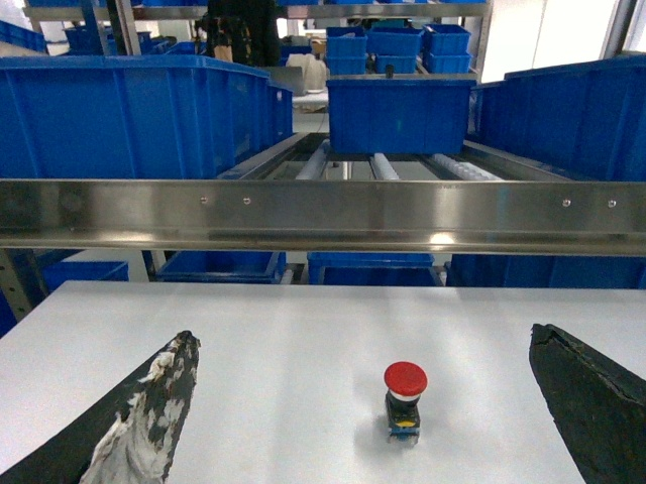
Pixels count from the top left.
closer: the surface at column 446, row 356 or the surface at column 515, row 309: surface at column 446, row 356
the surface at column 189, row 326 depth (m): 0.541
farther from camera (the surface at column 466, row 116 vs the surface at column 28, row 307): surface at column 466, row 116
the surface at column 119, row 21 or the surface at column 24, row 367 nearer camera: surface at column 24, row 367
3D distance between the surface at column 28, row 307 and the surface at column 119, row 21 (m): 0.773
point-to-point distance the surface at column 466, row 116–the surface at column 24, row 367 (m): 0.936
